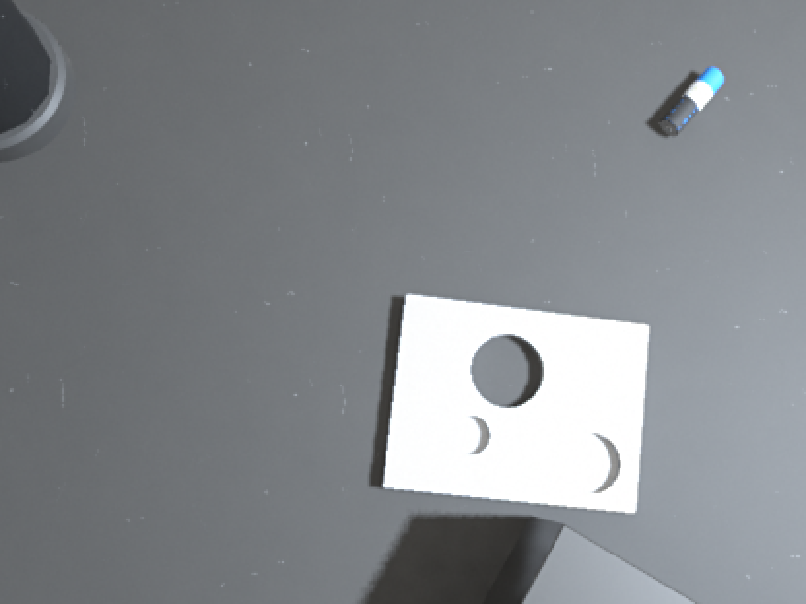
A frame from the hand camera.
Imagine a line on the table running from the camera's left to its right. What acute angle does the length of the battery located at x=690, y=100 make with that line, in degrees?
48
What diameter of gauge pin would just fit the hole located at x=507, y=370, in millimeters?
44
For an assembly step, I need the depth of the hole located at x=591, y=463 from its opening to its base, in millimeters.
8
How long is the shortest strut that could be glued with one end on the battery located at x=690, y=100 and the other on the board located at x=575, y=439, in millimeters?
126
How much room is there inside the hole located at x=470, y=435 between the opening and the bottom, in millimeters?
8
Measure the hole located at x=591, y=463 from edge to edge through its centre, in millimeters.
36
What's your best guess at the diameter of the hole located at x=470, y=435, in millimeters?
23
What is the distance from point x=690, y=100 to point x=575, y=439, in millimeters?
227
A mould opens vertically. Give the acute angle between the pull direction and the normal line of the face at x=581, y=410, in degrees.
0
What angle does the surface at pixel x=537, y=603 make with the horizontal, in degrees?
1
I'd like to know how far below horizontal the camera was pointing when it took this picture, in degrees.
78
